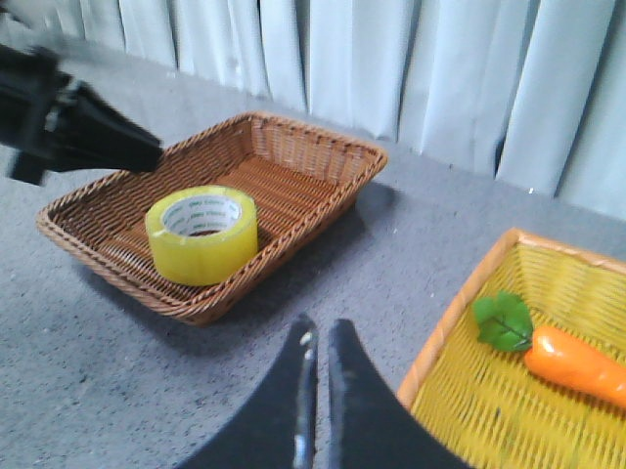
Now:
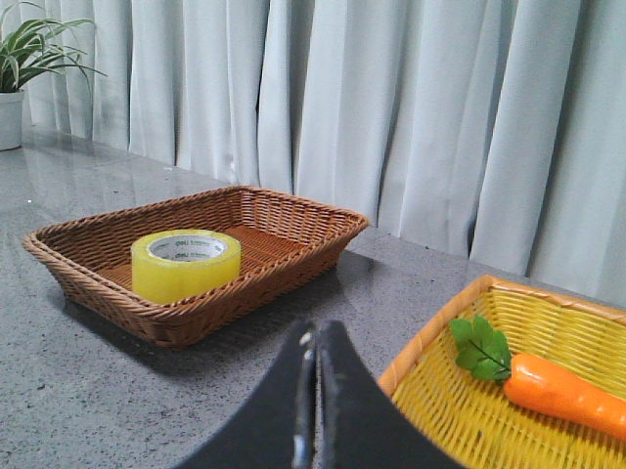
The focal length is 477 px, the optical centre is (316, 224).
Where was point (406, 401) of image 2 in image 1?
[427, 402]
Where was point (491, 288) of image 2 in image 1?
[517, 244]
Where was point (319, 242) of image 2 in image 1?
[337, 194]
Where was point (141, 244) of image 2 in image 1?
[154, 214]
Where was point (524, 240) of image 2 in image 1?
[557, 160]
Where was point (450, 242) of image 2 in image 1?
[476, 161]
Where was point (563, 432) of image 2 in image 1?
[580, 403]
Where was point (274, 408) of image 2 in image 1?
on the gripper
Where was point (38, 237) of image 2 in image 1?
[50, 216]
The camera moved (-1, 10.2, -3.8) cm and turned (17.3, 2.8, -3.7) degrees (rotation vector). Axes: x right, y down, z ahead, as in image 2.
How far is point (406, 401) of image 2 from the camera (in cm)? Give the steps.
In image 1: (427, 402)
Lens distortion: small
With the camera's turn undone = (427, 402) rotated by (-17.3, -2.8, 3.7) degrees = (402, 598)
Parallax in y = 598 - 401 = 197 px
Pixels from centre = 598 - 224 = 374 px
Depth = (focal length * move down - pixels from centre * move ahead) / parallax = (477 * 10.2 - 374 * (-3.8)) / 197 = (4865.4 - (-1421.2)) / 197 = 6286.6 / 197 = 31.9 cm
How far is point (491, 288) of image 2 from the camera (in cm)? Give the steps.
In image 1: (517, 244)
Lens distortion: small
With the camera's turn undone = (517, 244) rotated by (-17.3, -2.8, 3.7) degrees = (495, 406)
Parallax in y = 406 - 288 = 118 px
Pixels from centre = 406 - 224 = 182 px
Depth = (focal length * move down - pixels from centre * move ahead) / parallax = (477 * 10.2 - 182 * (-3.8)) / 118 = (4865.4 - (-691.6)) / 118 = 5557 / 118 = 47.1 cm
